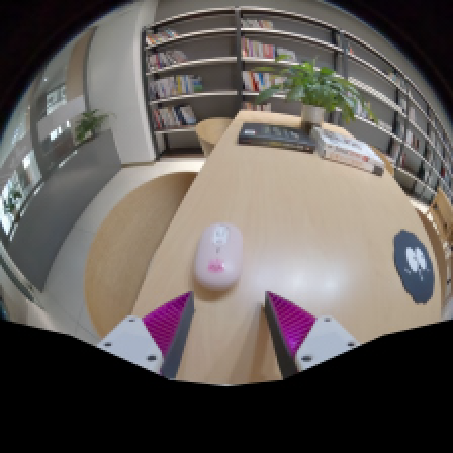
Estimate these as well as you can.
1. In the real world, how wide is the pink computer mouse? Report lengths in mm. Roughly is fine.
around 54mm
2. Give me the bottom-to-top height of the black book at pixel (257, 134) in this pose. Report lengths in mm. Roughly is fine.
around 31mm
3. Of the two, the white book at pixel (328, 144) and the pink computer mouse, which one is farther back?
the white book
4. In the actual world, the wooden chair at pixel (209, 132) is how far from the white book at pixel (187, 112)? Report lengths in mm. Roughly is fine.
around 1350mm
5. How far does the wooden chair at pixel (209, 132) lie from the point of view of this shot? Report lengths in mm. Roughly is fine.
around 822mm
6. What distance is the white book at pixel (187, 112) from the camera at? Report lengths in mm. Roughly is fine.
around 1767mm
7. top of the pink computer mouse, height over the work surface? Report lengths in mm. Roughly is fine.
around 36mm
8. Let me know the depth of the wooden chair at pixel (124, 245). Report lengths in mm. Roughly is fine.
around 359mm
